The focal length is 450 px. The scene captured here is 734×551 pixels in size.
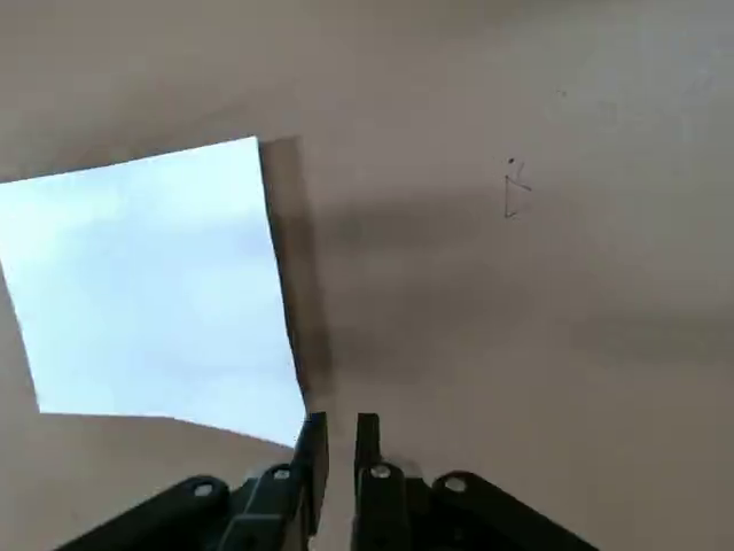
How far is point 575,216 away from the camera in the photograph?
0.231 m

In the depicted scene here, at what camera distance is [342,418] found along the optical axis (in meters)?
0.313

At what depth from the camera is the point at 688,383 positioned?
0.761ft

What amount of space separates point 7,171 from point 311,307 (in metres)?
0.285

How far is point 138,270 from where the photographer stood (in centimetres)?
33.8

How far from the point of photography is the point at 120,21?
29.2cm

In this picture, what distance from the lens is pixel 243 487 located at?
0.107 metres

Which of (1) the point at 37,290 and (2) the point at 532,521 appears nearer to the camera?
(2) the point at 532,521

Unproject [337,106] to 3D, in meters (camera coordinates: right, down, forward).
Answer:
(-0.018, -0.100, 0.258)

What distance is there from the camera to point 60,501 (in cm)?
45.1

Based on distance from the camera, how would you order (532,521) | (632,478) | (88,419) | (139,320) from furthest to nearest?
(88,419), (139,320), (632,478), (532,521)

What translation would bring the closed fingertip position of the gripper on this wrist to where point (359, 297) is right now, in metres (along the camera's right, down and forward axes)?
(0.003, -0.042, 0.129)

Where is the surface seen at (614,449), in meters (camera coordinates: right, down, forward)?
(0.141, 0.099, 0.253)

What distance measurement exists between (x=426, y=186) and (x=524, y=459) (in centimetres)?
17.8

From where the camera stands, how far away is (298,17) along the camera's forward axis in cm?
25.3

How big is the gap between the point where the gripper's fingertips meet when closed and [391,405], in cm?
14.7

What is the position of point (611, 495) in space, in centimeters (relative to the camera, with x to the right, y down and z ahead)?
(14.4, 12.9, 26.0)

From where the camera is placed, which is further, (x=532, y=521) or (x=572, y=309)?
(x=572, y=309)

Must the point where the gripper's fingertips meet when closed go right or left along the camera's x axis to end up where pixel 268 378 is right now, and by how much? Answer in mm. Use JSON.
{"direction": "left", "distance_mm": 63}

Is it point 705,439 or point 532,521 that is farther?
point 705,439

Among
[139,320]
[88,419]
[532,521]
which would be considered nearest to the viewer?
[532,521]

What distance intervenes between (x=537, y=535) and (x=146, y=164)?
32.3cm

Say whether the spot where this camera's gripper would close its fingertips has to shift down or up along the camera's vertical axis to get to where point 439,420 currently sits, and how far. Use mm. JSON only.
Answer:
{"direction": "down", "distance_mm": 38}

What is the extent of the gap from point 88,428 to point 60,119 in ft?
0.890

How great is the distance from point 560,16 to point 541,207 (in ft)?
0.298

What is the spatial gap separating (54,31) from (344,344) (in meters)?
0.300

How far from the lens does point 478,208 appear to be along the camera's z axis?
9.68 inches
